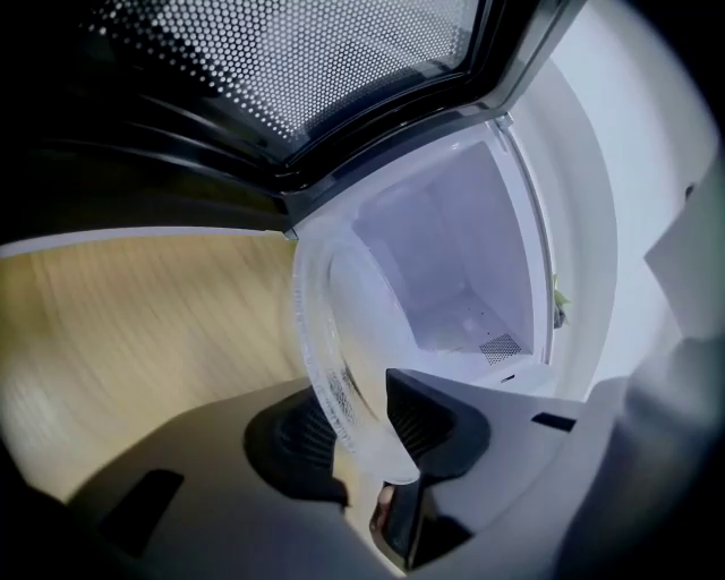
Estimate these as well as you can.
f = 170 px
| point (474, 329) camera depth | 29.9 cm |
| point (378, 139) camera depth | 9.4 cm |
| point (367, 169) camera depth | 12.2 cm |
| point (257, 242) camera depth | 13.2 cm |
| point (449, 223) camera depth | 35.3 cm |
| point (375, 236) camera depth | 42.0 cm |
